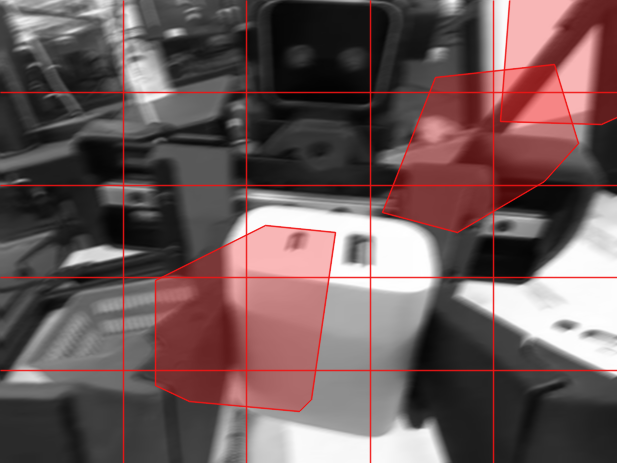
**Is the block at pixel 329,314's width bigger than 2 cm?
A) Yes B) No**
A

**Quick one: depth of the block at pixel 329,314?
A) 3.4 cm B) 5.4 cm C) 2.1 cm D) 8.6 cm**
D

